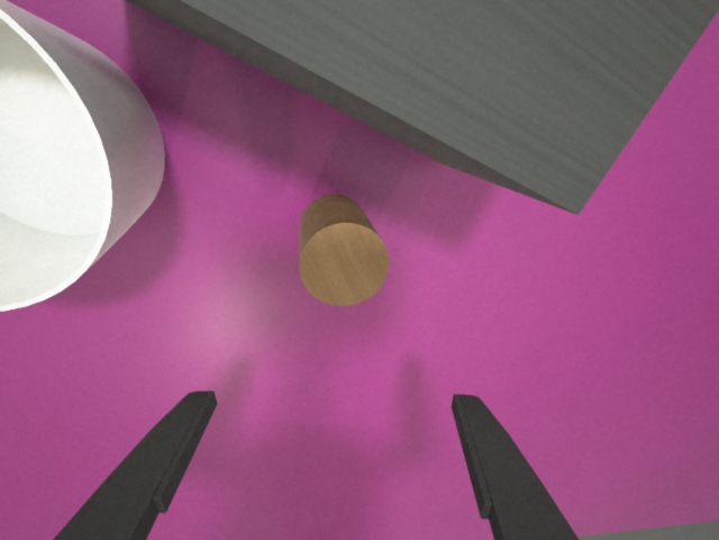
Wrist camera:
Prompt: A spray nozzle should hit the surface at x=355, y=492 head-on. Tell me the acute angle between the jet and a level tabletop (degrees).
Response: 90

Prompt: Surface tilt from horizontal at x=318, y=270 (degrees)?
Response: 0

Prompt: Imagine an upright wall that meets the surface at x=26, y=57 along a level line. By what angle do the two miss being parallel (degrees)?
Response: 90

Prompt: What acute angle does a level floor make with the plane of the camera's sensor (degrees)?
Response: 26

